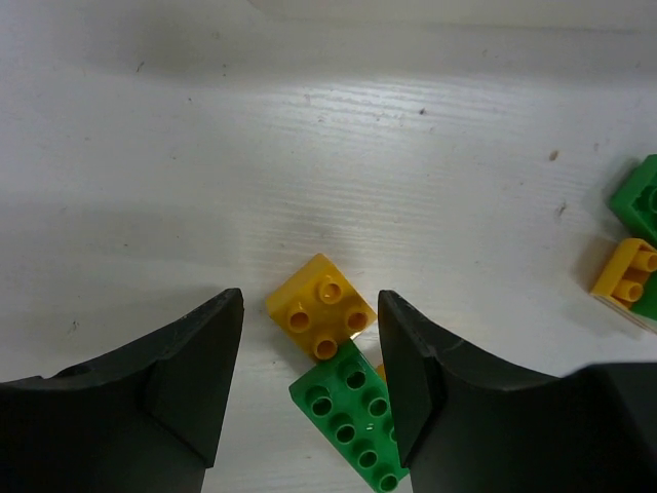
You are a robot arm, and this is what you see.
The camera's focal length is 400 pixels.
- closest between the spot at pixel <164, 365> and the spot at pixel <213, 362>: The spot at pixel <164, 365>.
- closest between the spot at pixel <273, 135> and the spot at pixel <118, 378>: The spot at pixel <118, 378>.
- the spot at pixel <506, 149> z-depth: 18.2 cm.
